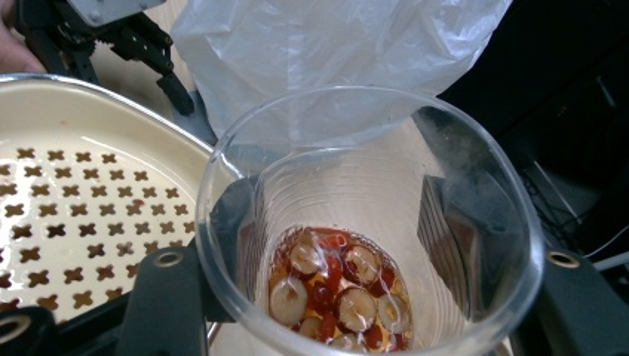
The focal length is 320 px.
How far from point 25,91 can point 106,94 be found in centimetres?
3.1

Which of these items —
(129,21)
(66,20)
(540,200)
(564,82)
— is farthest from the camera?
(540,200)

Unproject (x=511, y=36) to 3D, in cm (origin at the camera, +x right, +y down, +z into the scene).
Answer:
(85.9, -62.0, 138.7)

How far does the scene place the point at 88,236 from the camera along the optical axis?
144mm

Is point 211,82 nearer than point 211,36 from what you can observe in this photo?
No

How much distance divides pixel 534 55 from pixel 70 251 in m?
1.663

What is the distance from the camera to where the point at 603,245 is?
160.6 centimetres

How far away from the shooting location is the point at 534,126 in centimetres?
145.3

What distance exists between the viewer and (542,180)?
1.975m

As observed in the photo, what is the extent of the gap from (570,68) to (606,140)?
2.374 feet

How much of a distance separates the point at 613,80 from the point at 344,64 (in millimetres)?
1436

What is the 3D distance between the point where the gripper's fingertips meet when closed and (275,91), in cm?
14.6

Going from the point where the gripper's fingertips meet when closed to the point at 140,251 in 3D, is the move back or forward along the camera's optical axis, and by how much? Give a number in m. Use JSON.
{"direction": "forward", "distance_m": 0.038}

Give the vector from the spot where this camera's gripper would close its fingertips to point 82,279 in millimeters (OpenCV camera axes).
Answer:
(-107, 35, 23)

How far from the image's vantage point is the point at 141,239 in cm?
15.4

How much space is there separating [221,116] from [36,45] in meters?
0.132

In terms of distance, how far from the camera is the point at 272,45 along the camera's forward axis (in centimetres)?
21.2

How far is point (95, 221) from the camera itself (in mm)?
149

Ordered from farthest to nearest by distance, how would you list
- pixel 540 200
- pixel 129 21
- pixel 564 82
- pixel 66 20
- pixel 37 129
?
pixel 540 200
pixel 564 82
pixel 129 21
pixel 66 20
pixel 37 129

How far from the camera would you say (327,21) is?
0.194m

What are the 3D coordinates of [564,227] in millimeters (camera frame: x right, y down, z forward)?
(1455, 283, 1849)

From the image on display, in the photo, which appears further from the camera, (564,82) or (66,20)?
(564,82)

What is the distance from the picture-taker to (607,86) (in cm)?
116.8

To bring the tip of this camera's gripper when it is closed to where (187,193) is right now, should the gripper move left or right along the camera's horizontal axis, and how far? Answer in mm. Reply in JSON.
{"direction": "left", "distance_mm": 78}

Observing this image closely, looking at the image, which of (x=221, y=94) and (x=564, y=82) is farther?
(x=564, y=82)

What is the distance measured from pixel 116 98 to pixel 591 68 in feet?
5.171

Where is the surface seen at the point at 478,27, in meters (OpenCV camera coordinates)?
(0.118, -0.108, 0.228)
